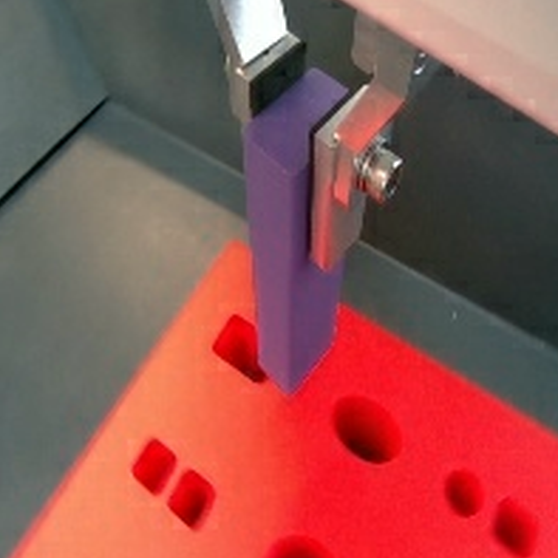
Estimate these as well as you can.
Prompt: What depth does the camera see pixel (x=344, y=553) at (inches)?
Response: 8.1 inches

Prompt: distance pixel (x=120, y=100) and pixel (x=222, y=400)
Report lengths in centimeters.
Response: 30.3 centimeters

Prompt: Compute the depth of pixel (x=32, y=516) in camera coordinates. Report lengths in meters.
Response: 0.265 meters

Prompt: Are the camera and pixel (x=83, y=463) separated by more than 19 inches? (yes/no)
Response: No

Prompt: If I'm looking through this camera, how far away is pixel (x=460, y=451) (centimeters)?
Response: 22.6 centimeters

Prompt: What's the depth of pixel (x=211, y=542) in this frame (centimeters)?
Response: 20.9 centimeters

